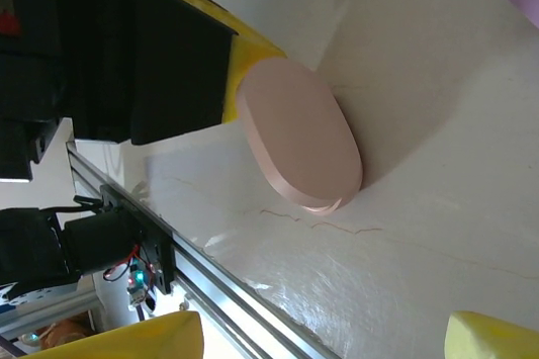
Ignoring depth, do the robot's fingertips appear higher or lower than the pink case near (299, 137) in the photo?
lower
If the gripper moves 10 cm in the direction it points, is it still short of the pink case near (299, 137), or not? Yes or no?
no
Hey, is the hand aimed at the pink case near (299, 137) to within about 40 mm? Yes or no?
yes
